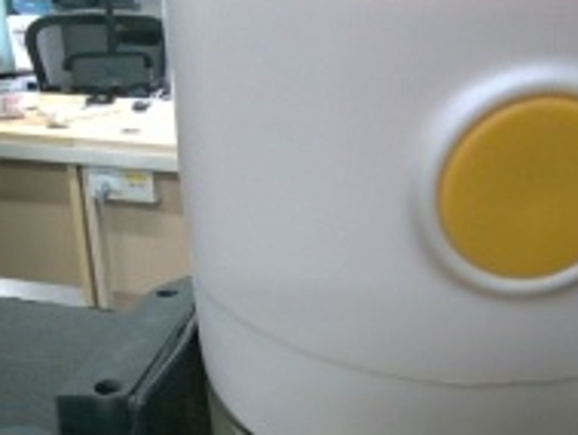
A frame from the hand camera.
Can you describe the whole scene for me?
A smooth, pale rounded object with a round yellow part on its side fills most of the view. To its left is a dark piece with holes in it. Behind that are a light-topped desk and a dark office chair.
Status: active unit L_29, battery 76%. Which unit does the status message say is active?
The active unit is L_29.
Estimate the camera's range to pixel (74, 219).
1.60 meters
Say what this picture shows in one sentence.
It shows a close view of a pale rounded object with a yellow circle on it, in a room with a desk and a chair behind.
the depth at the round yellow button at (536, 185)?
0.05 meters
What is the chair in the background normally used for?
It is normally used for sitting on, such as while working at a desk.
